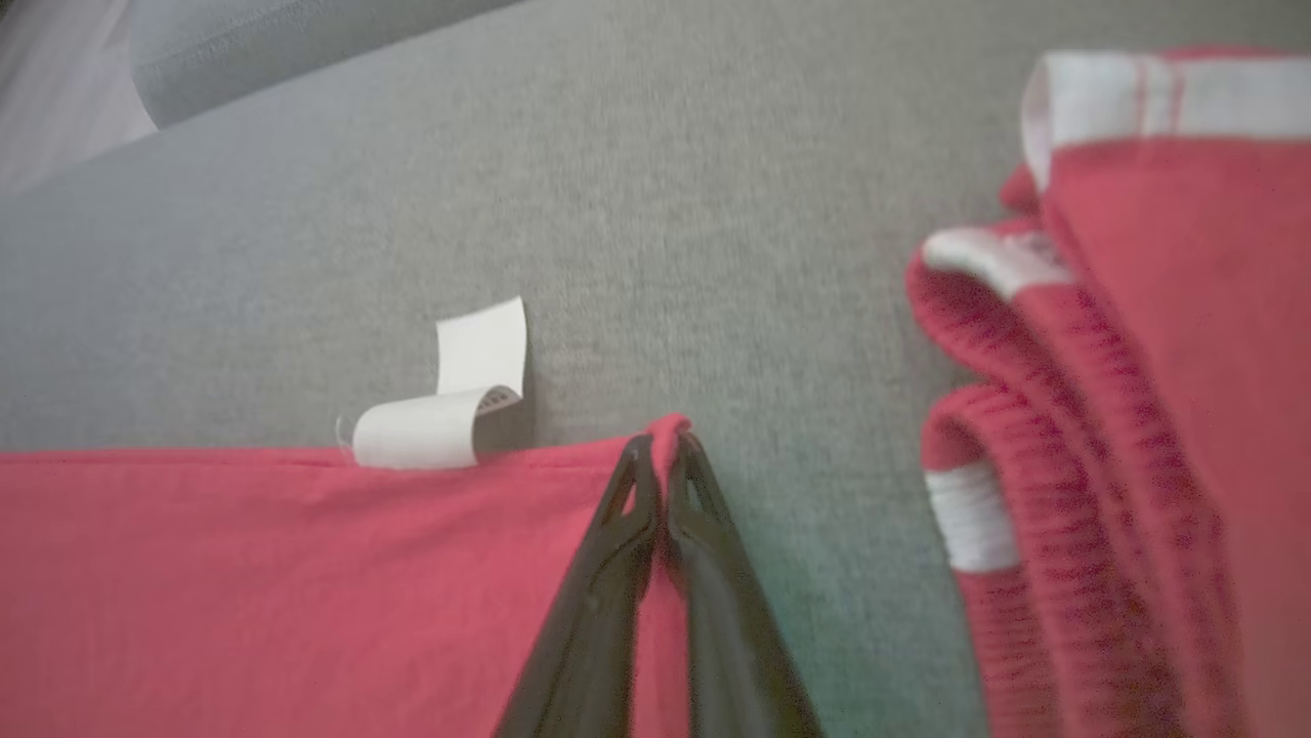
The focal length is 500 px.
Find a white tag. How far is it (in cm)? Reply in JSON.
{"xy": [412, 432], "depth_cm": 11.2}
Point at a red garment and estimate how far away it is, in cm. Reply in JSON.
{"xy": [270, 592], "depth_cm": 11.9}
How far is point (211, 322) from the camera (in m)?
0.16
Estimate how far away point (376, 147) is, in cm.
17.9
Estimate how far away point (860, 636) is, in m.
0.09
